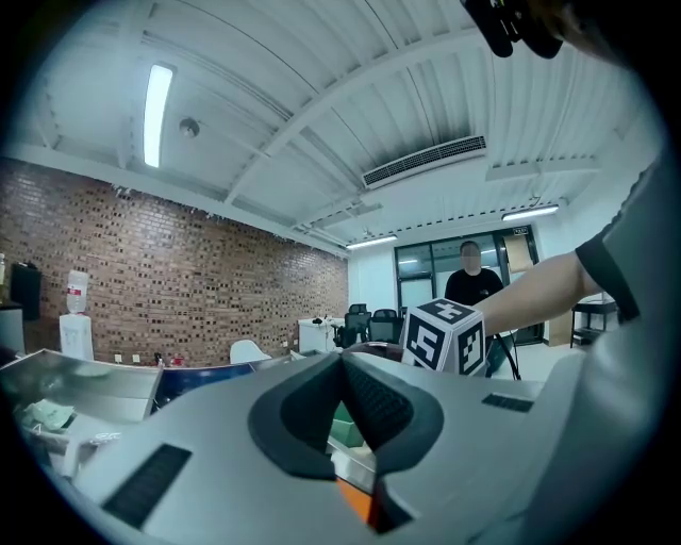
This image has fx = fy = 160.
Q: What depth would a depth sensor at the camera report for the surface at [199, 246]? (Unit: metres) Return JSON.
A: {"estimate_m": 2.35}
Q: Depth of the surface at [359, 284] from the viewer? (Unit: metres) Return JSON.
A: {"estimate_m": 5.62}
Q: depth of the surface at [208, 244]
(Unit: metres) Return JSON.
A: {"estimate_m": 2.48}
